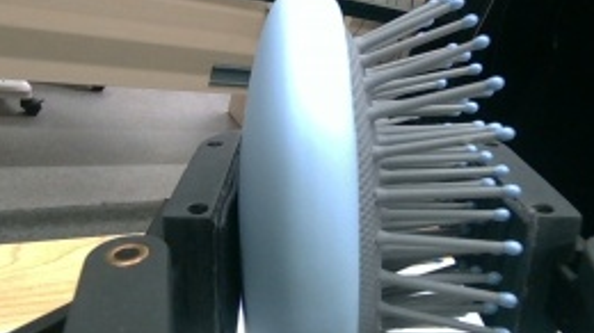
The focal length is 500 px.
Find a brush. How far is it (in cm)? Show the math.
Pixel: (405, 283)
Endpoints: (241, 200), (501, 200)
Apparent size = 501 - 241 = 260 px
Actual size: about 4.6 cm
Depth = focal length * actual size / apparent size = 500 * 4.6 / 260 = 8.8 cm
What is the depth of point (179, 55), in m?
1.34
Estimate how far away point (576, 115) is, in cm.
126.3
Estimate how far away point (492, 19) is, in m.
1.28
